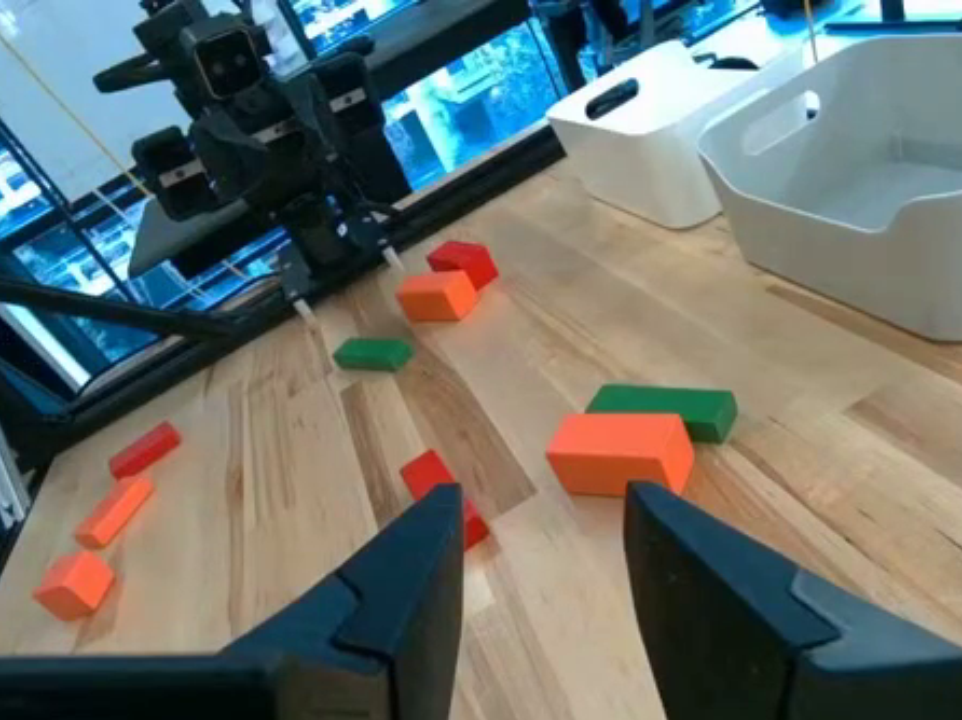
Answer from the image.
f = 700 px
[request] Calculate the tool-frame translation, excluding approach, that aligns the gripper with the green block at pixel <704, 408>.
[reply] Right 10 cm, down 7 cm
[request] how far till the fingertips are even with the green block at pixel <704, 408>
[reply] 22 cm
